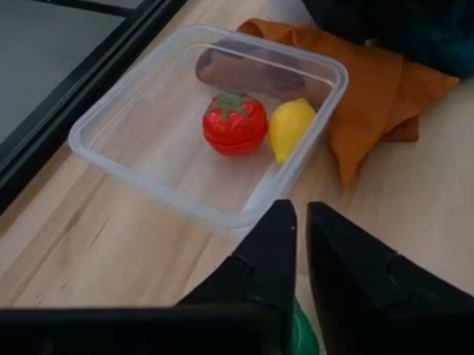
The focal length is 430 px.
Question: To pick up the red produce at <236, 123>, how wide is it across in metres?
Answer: approx. 0.052m

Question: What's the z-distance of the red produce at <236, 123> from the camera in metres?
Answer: approx. 0.340m

